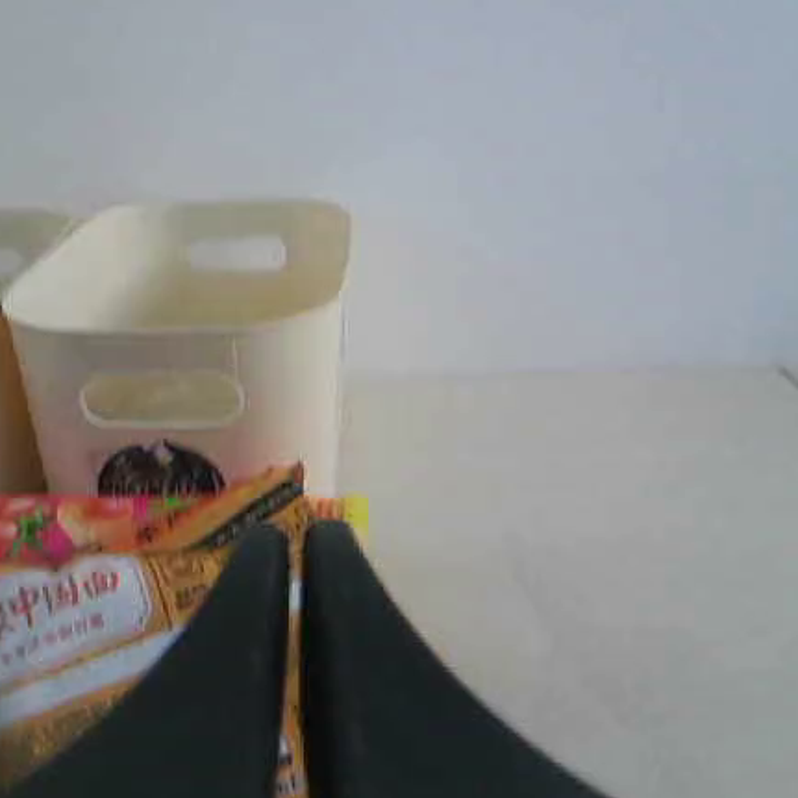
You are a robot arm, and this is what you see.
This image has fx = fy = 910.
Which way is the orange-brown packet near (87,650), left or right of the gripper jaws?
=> left
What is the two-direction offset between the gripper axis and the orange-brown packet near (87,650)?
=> 7.6 cm left, 14.8 cm down
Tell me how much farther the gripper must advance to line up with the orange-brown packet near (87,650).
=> 17.0 cm
